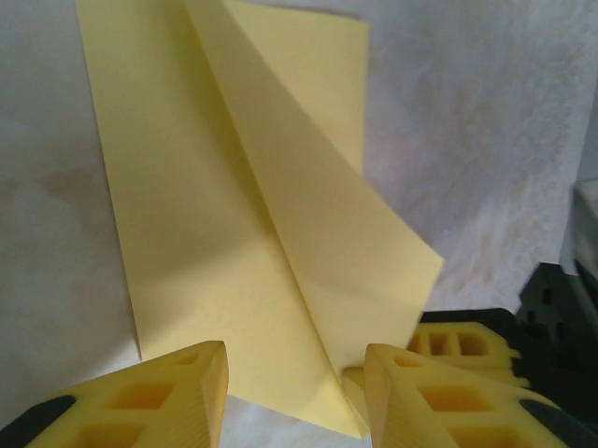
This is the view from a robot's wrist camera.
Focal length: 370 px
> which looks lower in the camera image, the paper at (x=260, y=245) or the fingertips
the fingertips
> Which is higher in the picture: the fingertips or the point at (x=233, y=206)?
the point at (x=233, y=206)
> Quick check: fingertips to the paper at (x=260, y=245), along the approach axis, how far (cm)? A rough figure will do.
around 4 centimetres
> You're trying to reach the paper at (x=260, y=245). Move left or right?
left
